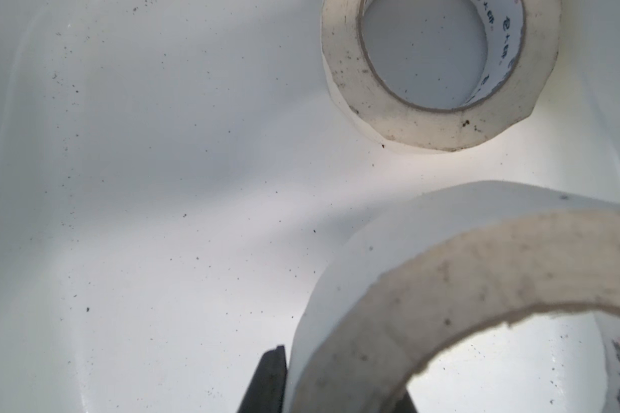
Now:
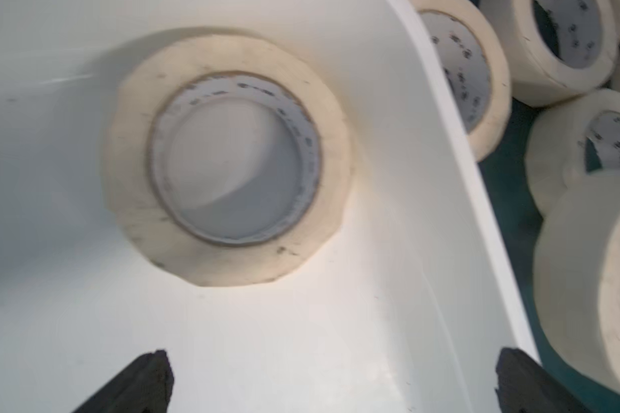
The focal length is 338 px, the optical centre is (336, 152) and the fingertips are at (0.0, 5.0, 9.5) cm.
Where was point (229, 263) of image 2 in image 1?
[415, 124]
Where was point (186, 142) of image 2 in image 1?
[379, 19]
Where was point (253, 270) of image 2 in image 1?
[436, 136]
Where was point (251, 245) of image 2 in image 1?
[439, 112]
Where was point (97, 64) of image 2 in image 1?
out of view
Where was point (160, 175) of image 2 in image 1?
[364, 34]
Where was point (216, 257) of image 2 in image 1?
[405, 116]
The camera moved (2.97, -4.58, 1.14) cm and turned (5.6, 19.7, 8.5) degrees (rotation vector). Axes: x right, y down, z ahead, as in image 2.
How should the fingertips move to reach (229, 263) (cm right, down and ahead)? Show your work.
Same point in image 1: (415, 124)
Lens distortion: small, but non-square pixels can throw off triangulation
Depth by eye ≈ 15.5 cm
Right of the camera ≈ -4.9 cm
Down from the camera ≈ 4.8 cm
From the fingertips = (right, down, depth) - fingertips = (-4.9, 4.8, 15.5) - (0.0, 5.0, 9.5) = (-4.9, -0.2, 6.0) cm
Would the fingertips close on that exact spot? no
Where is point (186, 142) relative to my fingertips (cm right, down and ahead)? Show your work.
Same point in image 1: (379, 19)
Lens distortion: small, but non-square pixels can throw off triangulation
Depth by eye ≈ 18.4 cm
Right of the camera = (x - centre x) × depth / focal length = (186 - 336) × 18.4 / 338 = -8.2 cm
Down from the camera = (y - centre y) × depth / focal length = (142 - 152) × 18.4 / 338 = -0.5 cm
From the fingertips = (right, down, depth) - fingertips = (-8.2, -0.5, 18.4) - (0.0, 5.0, 9.5) = (-8.2, -5.5, 8.9) cm
Would the fingertips close on that exact spot? no
